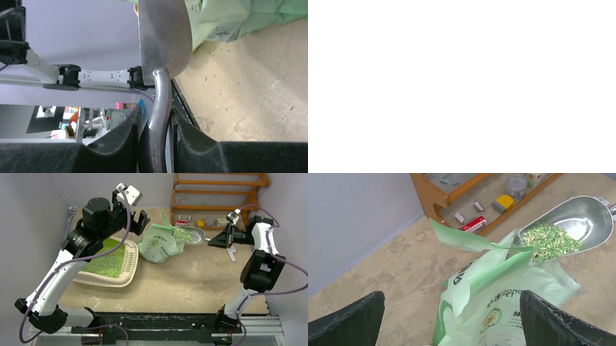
**Question:** lateral delta fingertips to the scoop at (575, 226)
Options: right by 0.18 m | left by 0.18 m
**Answer:** right by 0.18 m

**Question:** Along the approach direction, how far must the gripper still advance to reach the scoop at (575, 226)?
Options: 0.46 m | 0.10 m | 0.21 m
**Answer:** 0.21 m

